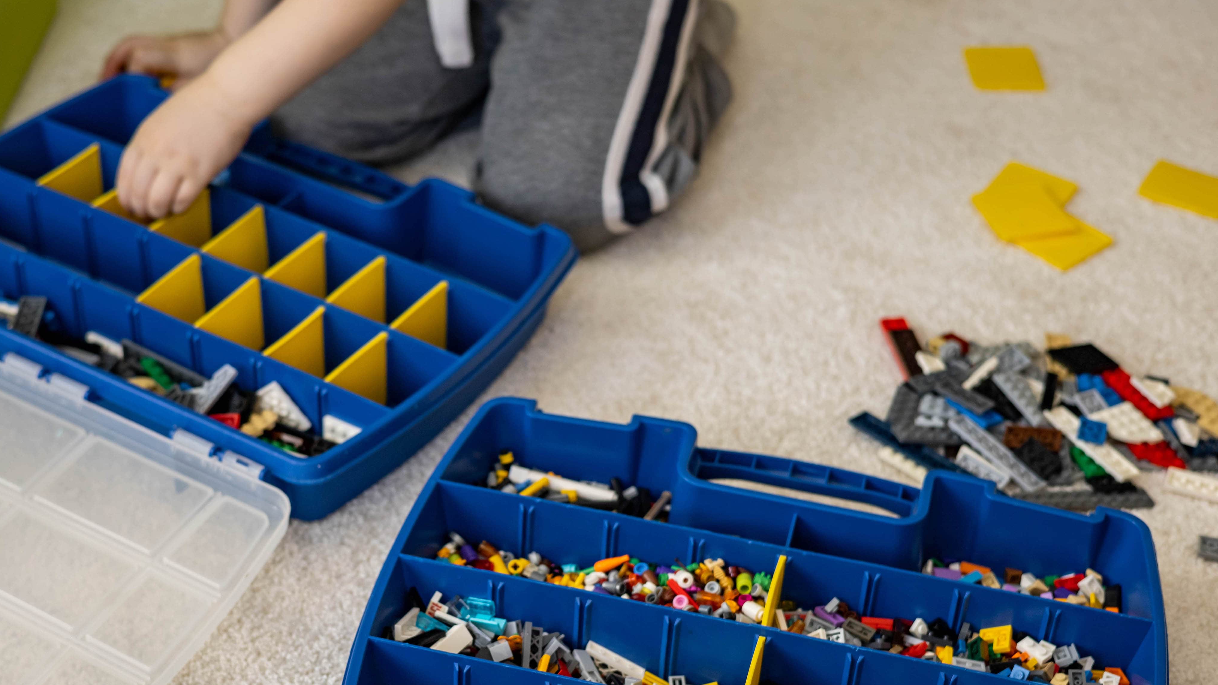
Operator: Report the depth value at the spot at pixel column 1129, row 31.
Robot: Depth: 54.9 inches.
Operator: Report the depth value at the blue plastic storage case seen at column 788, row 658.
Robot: Depth: 35.1 inches.
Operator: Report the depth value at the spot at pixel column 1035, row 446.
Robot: Depth: 41.3 inches.
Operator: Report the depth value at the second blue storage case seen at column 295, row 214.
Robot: Depth: 44.6 inches.
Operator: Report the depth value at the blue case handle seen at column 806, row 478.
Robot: Depth: 38.0 inches.
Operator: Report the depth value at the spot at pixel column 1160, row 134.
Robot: Depth: 51.0 inches.
